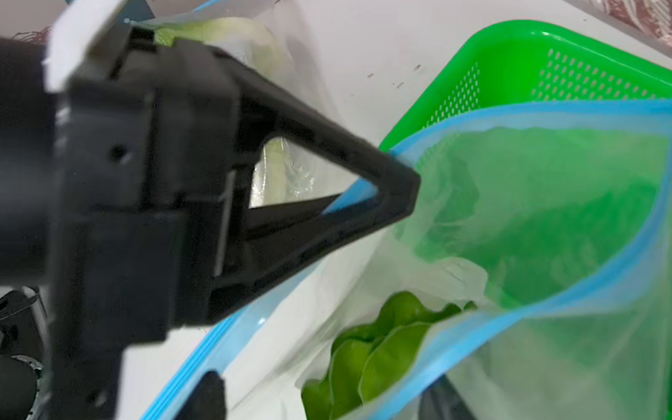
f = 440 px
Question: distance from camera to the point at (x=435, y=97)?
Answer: Around 40.9 cm

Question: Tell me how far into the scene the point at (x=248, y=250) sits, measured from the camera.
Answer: Around 12.9 cm

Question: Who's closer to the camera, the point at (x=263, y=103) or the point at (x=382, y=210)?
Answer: The point at (x=263, y=103)

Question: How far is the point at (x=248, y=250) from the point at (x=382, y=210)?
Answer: Around 4.7 cm

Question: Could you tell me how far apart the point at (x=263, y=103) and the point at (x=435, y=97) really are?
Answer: Around 33.1 cm

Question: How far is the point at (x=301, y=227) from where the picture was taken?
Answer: Around 14.1 cm

